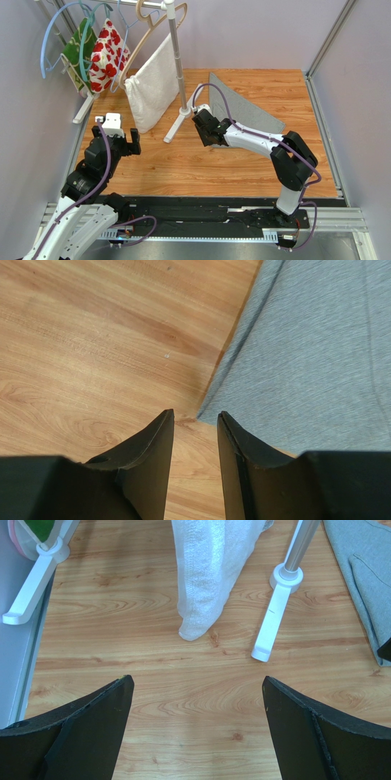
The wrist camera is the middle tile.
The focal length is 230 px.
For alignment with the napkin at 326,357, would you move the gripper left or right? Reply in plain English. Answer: That's right.
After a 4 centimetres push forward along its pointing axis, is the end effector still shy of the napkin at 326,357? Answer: Yes.
